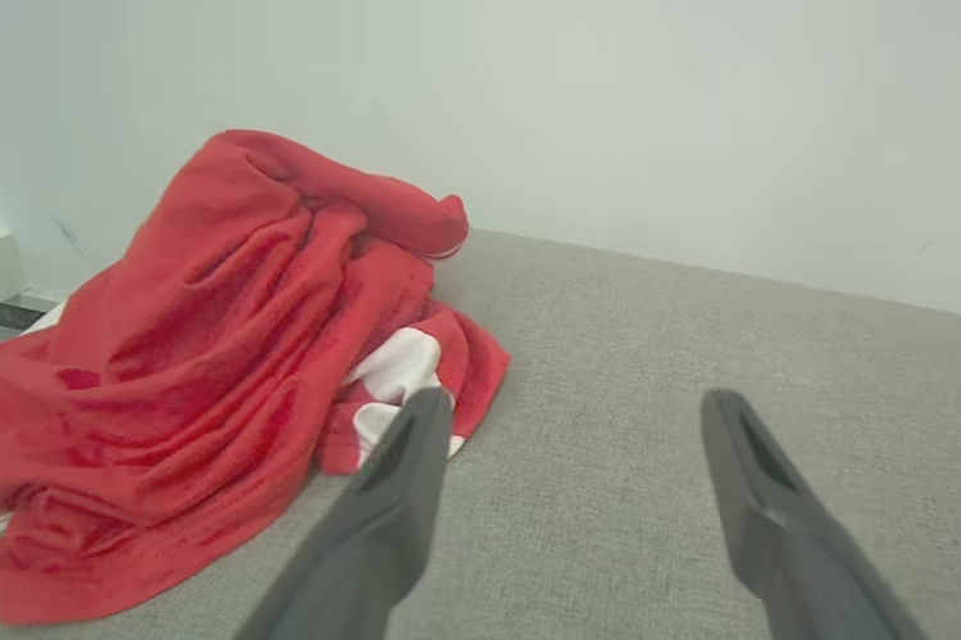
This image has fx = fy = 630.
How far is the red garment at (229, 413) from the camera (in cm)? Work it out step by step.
Actual size ≈ 12.6 cm
Edge pixels: (139, 232), (279, 513)
Size in pixels = √((279 − 139)² + (513 − 232)²) = 314 px
Distance from the camera = focal length × actual size / size in pixels = 630 × 12.6 / 314 = 25.3 cm
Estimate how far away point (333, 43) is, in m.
0.644
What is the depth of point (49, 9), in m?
0.679
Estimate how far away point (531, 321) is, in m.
0.375
